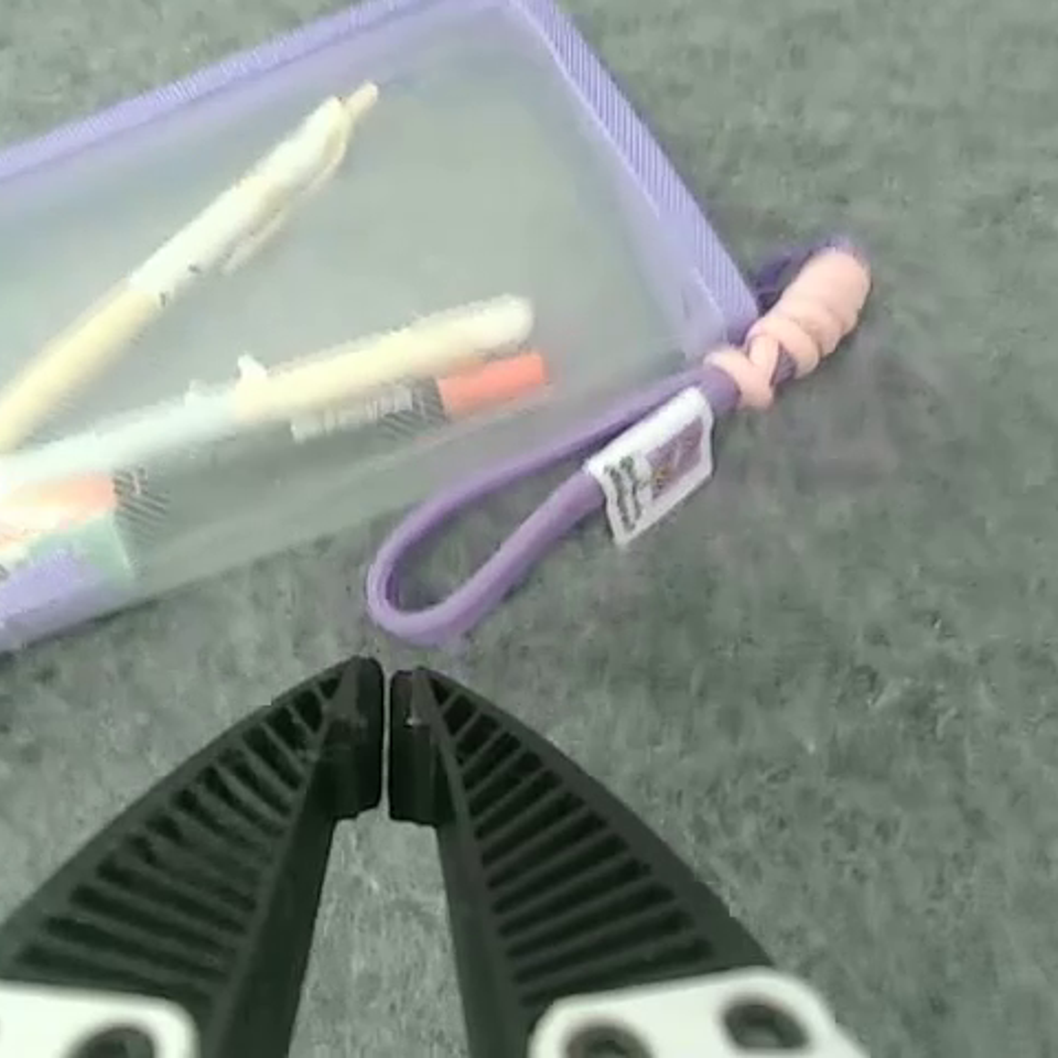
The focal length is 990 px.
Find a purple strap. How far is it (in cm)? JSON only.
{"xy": [430, 627], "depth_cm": 21.3}
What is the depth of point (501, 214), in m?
0.255
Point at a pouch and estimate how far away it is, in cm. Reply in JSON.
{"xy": [186, 336], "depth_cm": 24.5}
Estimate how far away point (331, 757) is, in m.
0.114
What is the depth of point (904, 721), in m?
0.206
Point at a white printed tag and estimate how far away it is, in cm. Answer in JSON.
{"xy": [655, 463], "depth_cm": 21.2}
